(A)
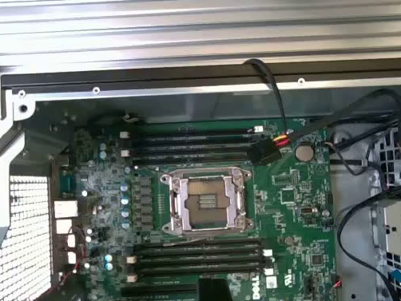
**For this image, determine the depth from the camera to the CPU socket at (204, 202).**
Around 354 mm.

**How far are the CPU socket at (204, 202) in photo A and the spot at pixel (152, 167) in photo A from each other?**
About 72 mm, straight-line.

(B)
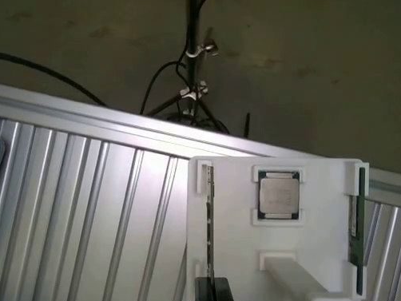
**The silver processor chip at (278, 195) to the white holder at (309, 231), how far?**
Straight line: 57 mm.

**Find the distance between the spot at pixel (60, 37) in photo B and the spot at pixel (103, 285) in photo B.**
1136 mm or so.

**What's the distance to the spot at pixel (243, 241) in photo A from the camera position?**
Looks like 351 mm.

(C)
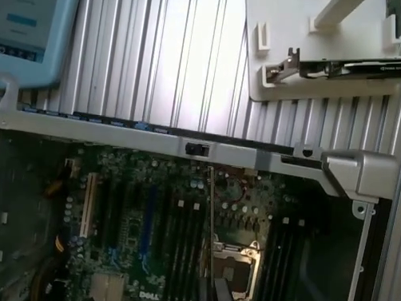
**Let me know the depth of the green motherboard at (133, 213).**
416 mm.

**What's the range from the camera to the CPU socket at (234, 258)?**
Approximately 414 mm.

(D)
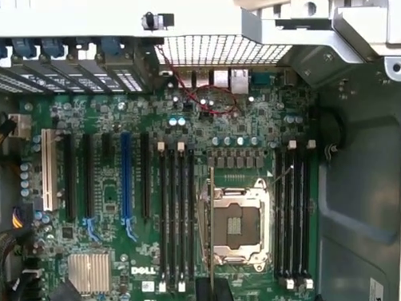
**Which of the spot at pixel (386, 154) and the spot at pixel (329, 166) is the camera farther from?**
The spot at pixel (329, 166), by depth.

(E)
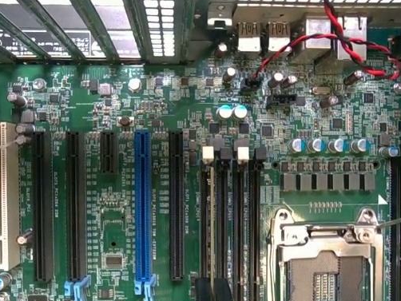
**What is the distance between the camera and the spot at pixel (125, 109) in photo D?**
It's roughly 340 mm from the lens.

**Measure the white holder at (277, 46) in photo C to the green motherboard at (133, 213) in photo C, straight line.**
About 293 mm.

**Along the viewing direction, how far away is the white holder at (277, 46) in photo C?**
Close to 428 mm.

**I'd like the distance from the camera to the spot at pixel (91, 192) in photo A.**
It's about 351 mm away.

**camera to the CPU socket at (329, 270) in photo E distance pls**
200 mm, roughly.

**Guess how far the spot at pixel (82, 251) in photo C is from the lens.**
I'd estimate 415 mm.

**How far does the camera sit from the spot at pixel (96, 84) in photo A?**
Roughly 211 mm.

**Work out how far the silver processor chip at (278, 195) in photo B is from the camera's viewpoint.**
The depth is 340 mm.

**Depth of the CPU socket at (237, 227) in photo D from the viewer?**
Somewhere near 341 mm.

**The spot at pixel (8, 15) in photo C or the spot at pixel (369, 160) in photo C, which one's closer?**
It looks like the spot at pixel (369, 160) in photo C is nearer.

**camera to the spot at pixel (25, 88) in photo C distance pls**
About 400 mm from the camera.

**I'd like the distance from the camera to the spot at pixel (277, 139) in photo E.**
Roughly 204 mm.

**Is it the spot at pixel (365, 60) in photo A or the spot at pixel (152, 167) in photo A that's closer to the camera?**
The closer one is the spot at pixel (365, 60) in photo A.

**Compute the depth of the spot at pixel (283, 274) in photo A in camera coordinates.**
About 350 mm from the camera.

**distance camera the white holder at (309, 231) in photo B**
It's about 351 mm away.

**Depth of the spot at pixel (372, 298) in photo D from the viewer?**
It's 240 mm away.

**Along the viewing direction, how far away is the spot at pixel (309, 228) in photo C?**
I'd estimate 408 mm.

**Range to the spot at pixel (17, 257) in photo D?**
Looks like 310 mm.

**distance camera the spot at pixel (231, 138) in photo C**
It's 422 mm away.

